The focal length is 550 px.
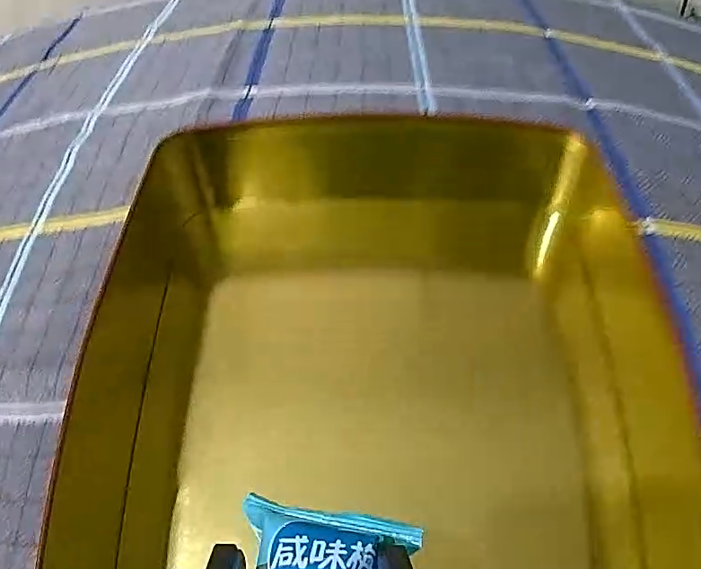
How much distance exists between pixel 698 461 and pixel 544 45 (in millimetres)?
338

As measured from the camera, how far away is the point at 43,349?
0.690ft

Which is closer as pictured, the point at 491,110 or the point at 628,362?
the point at 628,362

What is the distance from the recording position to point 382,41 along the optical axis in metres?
0.366

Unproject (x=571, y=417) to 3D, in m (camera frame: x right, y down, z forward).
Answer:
(0.080, 0.044, 0.183)

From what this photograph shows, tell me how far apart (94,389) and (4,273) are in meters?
0.141

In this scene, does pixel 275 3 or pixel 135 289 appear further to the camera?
pixel 275 3

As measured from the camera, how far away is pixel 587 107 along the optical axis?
1.031ft

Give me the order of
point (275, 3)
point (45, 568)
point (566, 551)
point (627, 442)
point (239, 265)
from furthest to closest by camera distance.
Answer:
point (275, 3) > point (239, 265) > point (627, 442) > point (566, 551) > point (45, 568)

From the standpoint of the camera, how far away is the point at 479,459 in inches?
6.88

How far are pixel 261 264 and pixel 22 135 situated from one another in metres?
0.233

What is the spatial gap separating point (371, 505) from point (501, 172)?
0.148 m

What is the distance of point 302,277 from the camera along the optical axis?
0.226m

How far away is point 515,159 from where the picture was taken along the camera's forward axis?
0.224 meters

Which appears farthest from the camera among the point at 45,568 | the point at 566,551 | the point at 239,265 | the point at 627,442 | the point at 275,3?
the point at 275,3

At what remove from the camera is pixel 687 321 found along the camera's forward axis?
21.0cm

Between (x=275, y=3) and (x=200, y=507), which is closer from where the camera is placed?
(x=200, y=507)

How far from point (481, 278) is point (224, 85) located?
0.213 m

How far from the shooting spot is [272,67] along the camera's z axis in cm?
34.5

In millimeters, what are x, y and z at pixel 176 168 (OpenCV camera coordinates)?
(-70, -51, 219)

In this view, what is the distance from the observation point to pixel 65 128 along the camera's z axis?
324mm

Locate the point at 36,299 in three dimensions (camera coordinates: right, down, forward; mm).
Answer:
(-145, 0, 229)

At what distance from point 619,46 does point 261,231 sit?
0.341 metres
